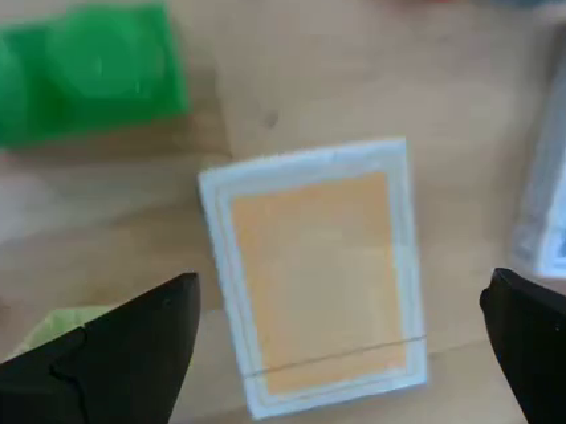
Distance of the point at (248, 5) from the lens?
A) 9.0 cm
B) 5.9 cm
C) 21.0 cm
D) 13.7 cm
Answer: D) 13.7 cm
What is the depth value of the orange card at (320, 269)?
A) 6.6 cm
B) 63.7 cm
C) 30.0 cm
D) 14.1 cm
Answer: D) 14.1 cm
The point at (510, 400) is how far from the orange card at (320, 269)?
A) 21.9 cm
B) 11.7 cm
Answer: B) 11.7 cm
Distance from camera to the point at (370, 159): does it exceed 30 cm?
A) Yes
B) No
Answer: B) No
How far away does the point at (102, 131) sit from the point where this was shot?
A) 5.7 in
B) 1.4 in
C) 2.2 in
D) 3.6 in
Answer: A) 5.7 in
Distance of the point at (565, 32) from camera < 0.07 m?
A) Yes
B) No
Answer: B) No
